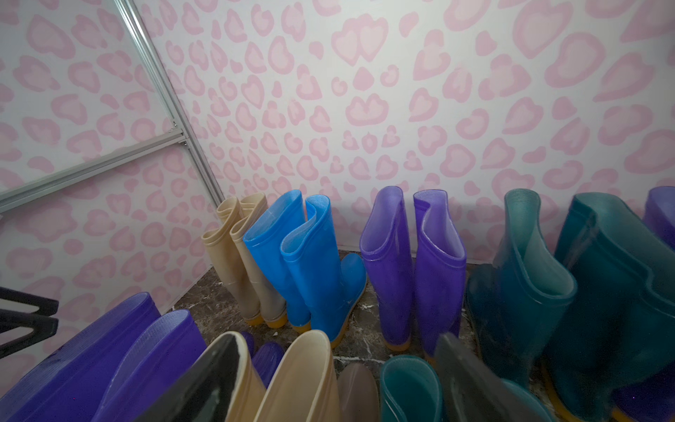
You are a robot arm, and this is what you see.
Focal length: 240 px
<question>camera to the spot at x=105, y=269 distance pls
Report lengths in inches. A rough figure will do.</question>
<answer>24 in.</answer>
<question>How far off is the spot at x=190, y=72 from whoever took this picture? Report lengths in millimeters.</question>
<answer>671 mm.</answer>
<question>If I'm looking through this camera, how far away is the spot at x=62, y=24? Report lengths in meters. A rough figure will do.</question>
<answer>0.53 m.</answer>
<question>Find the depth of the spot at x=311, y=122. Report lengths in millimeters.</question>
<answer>615 mm.</answer>
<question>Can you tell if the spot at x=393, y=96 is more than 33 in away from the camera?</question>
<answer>No.</answer>
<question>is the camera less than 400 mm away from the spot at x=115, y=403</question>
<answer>Yes.</answer>
